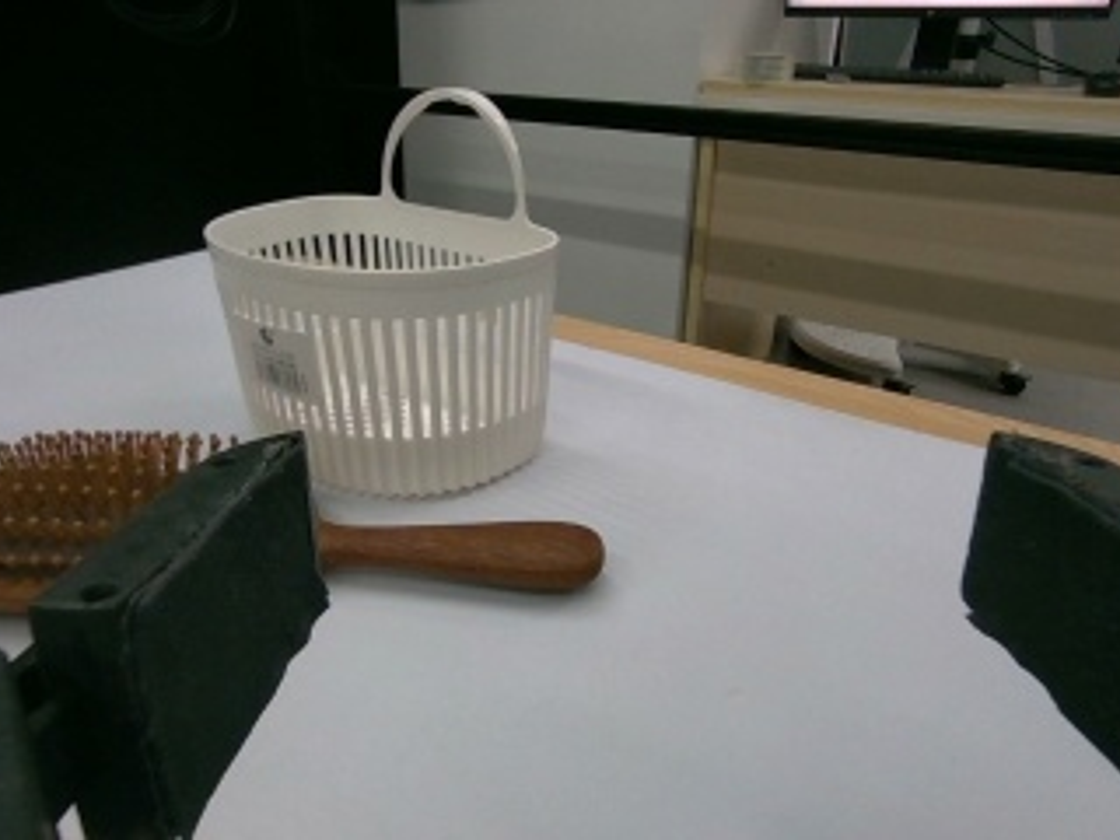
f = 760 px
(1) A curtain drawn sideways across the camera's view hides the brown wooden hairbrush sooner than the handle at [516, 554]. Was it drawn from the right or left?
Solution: Left.
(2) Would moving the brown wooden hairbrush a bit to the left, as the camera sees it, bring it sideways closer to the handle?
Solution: No.
